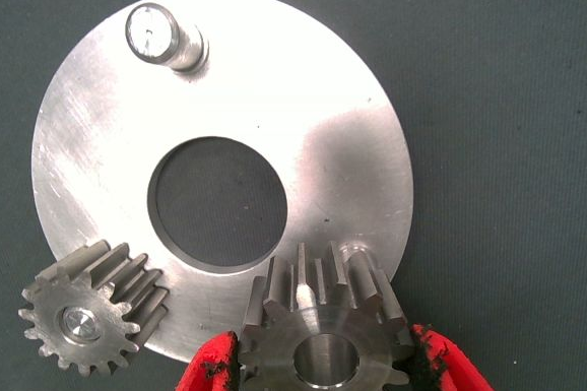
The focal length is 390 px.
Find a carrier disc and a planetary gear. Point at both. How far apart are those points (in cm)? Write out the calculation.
Carrier disc: at (266, 110), depth ≈ 12.5 cm
Planetary gear: at (326, 352), depth ≈ 9.3 cm
Gap across the image ≈ 7.1 cm
Depth gap = 12.5 - 9.3 = 3.2 cm
Straight-line distance = √(gap across the image² + depth gap²) = √(7.1² + 3.2²) = 7.8 cm
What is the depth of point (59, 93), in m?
0.127
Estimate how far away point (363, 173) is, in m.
0.130
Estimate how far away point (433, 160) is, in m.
0.133
